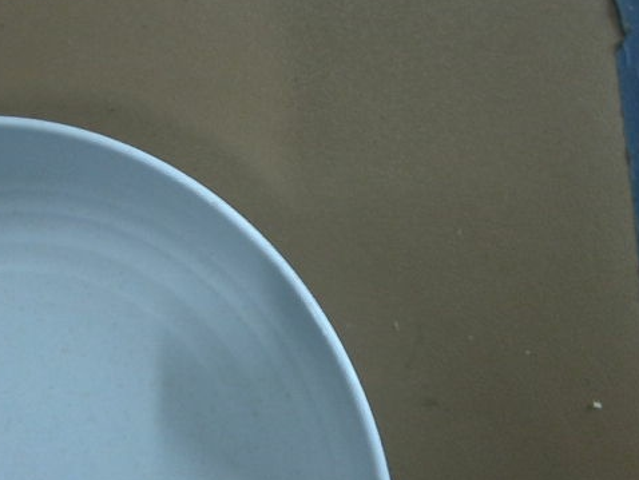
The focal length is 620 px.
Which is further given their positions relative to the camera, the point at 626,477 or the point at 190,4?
the point at 190,4

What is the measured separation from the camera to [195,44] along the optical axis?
185 millimetres

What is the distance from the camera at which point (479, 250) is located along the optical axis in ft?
0.556

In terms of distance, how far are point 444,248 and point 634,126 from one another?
0.061 metres

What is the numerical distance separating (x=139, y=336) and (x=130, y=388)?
16 millimetres

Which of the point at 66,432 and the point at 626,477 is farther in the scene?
the point at 66,432

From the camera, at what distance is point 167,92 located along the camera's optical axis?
186 millimetres

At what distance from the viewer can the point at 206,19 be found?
0.185m

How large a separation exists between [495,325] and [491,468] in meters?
0.038

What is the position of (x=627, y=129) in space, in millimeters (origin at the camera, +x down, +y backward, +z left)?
(-30, -165, -83)

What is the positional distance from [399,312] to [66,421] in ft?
0.339

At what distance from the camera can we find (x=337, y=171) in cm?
17.6

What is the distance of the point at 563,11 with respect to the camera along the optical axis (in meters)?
0.169

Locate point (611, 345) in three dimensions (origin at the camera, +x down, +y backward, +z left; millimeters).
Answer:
(28, -163, -77)

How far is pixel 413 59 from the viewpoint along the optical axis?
175 mm

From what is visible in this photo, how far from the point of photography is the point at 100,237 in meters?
0.178

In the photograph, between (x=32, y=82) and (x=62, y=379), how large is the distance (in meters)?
0.092

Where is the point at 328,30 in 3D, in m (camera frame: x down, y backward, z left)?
(-0.062, -0.179, -0.003)

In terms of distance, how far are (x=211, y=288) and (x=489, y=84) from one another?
96mm

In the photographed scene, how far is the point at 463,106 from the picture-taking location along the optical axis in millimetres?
172
